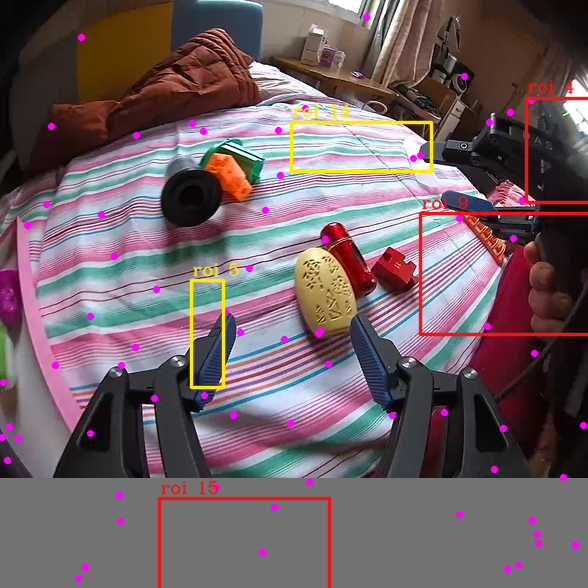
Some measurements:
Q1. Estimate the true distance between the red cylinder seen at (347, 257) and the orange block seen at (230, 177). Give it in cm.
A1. approx. 12.4 cm

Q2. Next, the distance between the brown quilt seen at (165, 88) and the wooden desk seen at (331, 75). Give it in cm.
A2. approx. 72.7 cm

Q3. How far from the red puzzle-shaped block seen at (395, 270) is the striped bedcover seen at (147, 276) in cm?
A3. approx. 21.8 cm

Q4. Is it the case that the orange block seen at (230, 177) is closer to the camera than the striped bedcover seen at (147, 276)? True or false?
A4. false

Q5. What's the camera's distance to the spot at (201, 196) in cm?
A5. approx. 18.3 cm

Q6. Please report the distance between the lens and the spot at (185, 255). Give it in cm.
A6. approx. 17.7 cm

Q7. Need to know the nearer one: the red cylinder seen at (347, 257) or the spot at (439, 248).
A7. the red cylinder seen at (347, 257)

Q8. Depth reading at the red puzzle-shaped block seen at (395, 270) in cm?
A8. approx. 19.5 cm

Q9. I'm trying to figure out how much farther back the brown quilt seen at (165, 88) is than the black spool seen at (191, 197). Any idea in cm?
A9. approx. 7.7 cm

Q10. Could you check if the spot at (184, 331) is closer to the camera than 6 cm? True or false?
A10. false

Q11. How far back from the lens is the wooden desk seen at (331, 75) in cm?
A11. approx. 68.9 cm

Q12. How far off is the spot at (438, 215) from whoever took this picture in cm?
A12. approx. 29.9 cm

